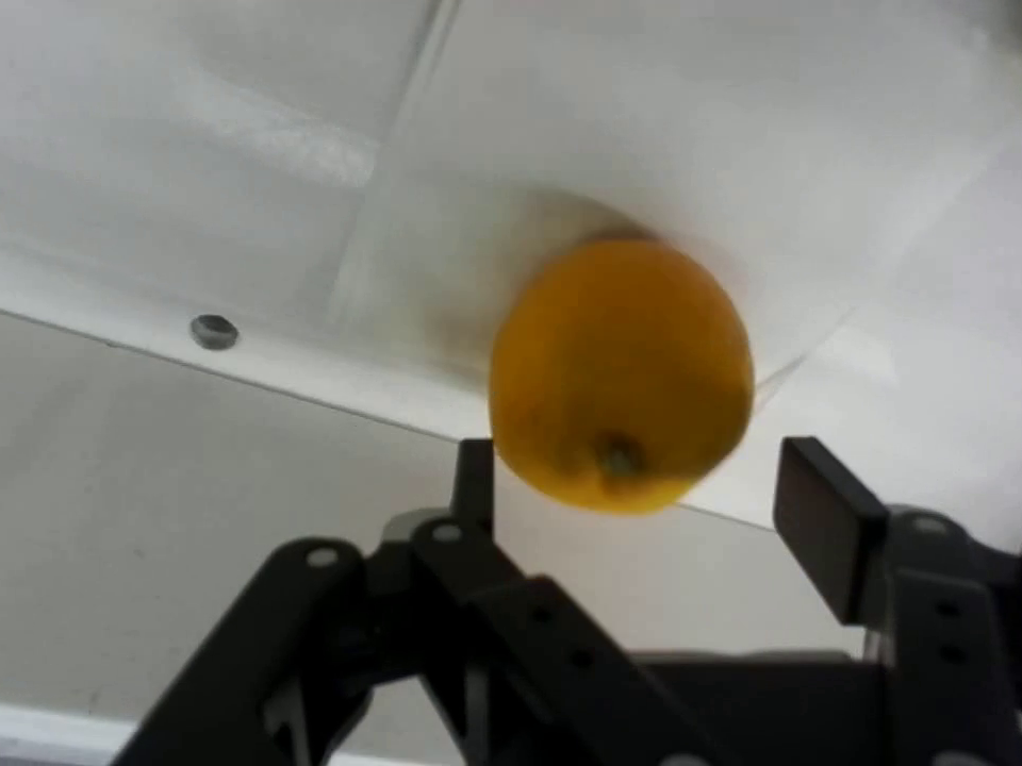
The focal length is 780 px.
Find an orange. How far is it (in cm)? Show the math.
Pixel: (623, 360)
Edge pixels: (621, 239), (621, 512)
Apparent size = 512 − 239 = 273 px
Real size ≈ 6.3 cm
Distance = focal length × real size ÷ apparent size = 780 × 6.3 ÷ 273 = 18.0 cm
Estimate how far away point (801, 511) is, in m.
0.15
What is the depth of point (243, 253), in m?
0.20
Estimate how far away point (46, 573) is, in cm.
16.7
